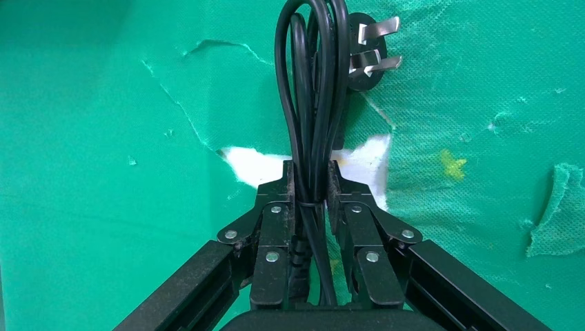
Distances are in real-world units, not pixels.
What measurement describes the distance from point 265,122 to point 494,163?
0.422ft

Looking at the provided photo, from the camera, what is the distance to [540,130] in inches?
5.76

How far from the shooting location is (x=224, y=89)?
19.2 cm

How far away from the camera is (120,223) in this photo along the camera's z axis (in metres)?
0.24

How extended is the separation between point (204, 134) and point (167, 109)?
0.109 feet

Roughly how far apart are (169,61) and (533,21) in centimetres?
20.6

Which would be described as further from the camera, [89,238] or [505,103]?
[89,238]

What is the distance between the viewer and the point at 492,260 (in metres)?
0.16

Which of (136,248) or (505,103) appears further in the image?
(136,248)

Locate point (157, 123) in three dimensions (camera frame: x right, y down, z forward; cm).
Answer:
(-9.6, -3.3, 21.2)

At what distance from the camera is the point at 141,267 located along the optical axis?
237mm

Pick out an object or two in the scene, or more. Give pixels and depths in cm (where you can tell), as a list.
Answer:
- power cord [311, 89]
- pronged plug [369, 52]: 14.2 cm

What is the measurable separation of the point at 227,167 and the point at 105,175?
0.11 meters

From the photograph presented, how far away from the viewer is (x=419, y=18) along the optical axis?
0.508 feet

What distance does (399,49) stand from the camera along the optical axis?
0.524 feet

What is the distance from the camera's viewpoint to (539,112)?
14.5 cm

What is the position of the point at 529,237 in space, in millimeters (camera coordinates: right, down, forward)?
(123, 36, 154)

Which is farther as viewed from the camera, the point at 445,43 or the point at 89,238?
the point at 89,238
